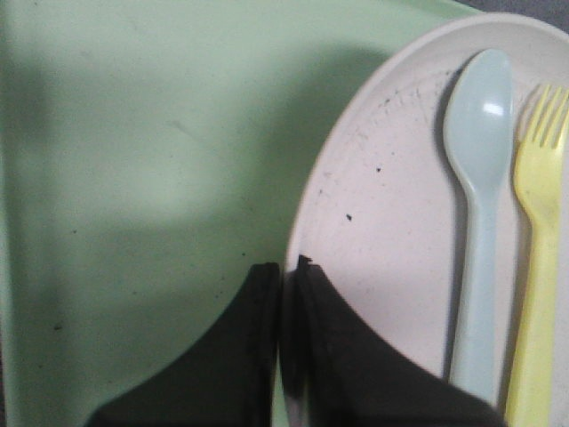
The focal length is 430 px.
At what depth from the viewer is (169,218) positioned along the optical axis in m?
0.159

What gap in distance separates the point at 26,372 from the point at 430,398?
11.2cm

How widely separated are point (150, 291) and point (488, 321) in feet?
0.459

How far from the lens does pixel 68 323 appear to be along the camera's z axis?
13.5 centimetres

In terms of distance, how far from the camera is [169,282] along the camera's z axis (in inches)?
6.10

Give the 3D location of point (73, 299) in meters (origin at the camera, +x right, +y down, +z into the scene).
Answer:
(-0.066, 0.033, 0.137)

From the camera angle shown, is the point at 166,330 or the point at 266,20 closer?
the point at 166,330

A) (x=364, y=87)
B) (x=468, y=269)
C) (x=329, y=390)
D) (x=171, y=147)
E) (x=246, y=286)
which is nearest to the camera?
(x=329, y=390)

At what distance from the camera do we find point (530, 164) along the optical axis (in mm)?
201

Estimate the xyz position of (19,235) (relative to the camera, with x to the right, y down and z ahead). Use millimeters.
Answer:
(-76, 12, 126)

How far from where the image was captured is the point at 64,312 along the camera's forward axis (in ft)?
0.441

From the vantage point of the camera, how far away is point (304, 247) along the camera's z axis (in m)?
0.141

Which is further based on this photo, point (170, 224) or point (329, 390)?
point (170, 224)

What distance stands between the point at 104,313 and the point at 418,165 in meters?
0.127

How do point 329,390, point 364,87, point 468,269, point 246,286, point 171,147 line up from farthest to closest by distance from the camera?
1. point 468,269
2. point 171,147
3. point 364,87
4. point 246,286
5. point 329,390

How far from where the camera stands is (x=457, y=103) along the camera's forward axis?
0.181 m

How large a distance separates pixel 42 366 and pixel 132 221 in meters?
0.050

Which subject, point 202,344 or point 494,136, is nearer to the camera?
point 202,344

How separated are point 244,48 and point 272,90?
0.070ft

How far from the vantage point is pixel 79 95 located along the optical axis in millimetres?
149

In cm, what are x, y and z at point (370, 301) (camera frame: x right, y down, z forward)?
(3.1, 3.9, 15.9)

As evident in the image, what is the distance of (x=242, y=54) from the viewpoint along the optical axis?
0.189 m
